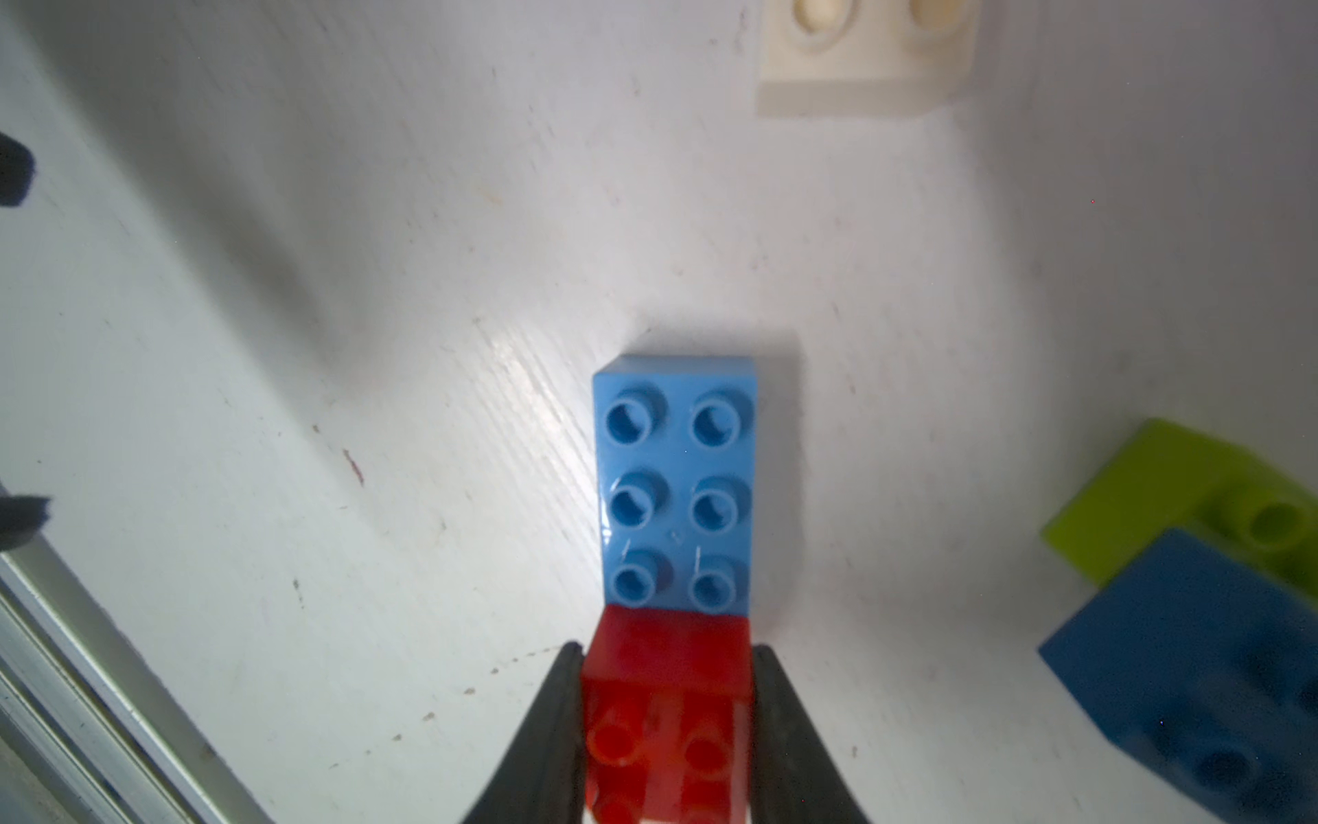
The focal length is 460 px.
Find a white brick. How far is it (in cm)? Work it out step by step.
Pixel: (863, 64)
Edge pixels: (758, 58), (974, 58)
Span in the image = 974 − 758 = 216 px
Real span ≈ 3.3 cm
Depth = focal length × real span / span in the image = 460 × 3.3 / 216 = 7.0 cm
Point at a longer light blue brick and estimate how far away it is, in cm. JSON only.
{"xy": [678, 485], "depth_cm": 8.3}
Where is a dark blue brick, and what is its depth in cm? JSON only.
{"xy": [1197, 664], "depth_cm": 6.7}
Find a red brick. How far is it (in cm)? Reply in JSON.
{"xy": [666, 684], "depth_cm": 7.7}
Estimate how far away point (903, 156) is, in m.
0.076
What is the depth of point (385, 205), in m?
0.089
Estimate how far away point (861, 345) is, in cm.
8.5
